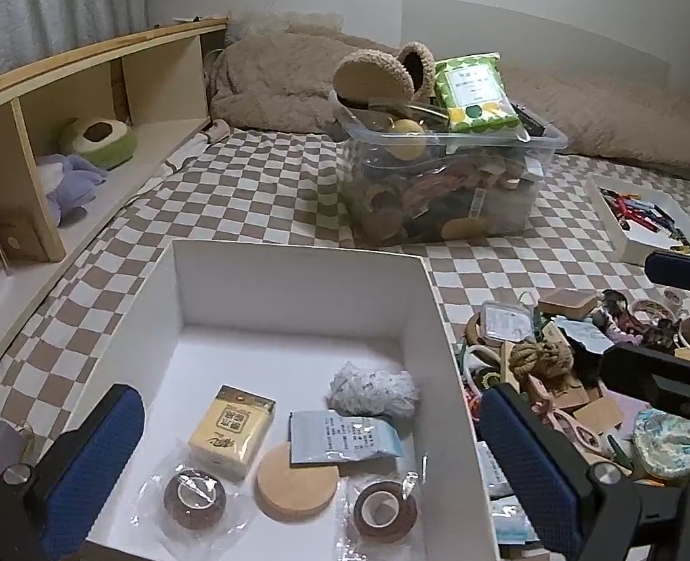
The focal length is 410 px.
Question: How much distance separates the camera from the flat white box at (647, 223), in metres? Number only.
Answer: 0.737

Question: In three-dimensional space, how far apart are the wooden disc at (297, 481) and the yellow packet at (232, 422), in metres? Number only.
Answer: 0.077

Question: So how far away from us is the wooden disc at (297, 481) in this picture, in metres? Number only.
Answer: 0.297

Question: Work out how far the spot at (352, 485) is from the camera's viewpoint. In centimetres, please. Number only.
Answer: 31.4

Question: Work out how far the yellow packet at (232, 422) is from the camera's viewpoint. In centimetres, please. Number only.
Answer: 32.4

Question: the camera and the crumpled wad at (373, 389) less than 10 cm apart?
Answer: no

